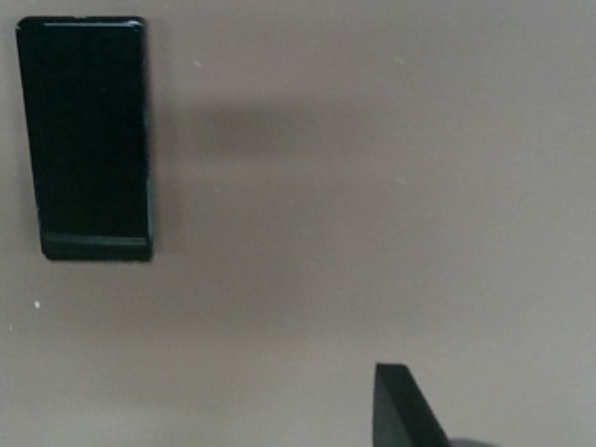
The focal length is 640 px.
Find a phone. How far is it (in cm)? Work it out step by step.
Pixel: (83, 65)
Edge pixels: (29, 141), (148, 136)
Apparent size = √((148 - 29)² + (141 - 136)²) = 119 px
Real size ≈ 7.1 cm
Distance from the camera = focal length × real size / apparent size = 640 × 7.1 / 119 = 38.2 cm
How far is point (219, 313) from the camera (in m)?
0.447
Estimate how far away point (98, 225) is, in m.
0.405
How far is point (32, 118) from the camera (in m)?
0.377
